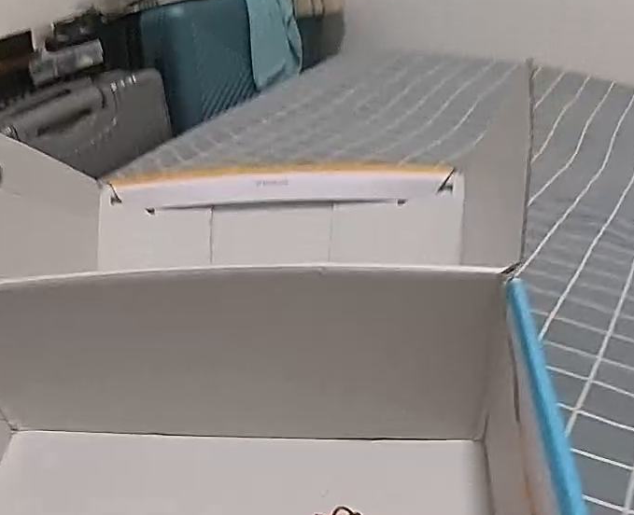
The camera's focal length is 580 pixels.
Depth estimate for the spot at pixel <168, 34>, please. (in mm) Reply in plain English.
The estimated depth of the spot at pixel <168, 34> from the camera is 1011 millimeters.

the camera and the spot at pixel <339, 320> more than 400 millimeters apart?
no

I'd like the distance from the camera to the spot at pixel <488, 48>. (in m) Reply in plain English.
The estimated depth of the spot at pixel <488, 48> from the camera is 1.17 meters.

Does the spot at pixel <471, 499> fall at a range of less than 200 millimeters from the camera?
no

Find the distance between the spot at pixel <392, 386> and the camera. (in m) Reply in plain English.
From where the picture was taken, the spot at pixel <392, 386> is about 0.31 meters away.

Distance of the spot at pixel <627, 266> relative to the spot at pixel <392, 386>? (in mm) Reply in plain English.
A straight line from the spot at pixel <392, 386> to the spot at pixel <627, 266> would be 358 millimeters long.

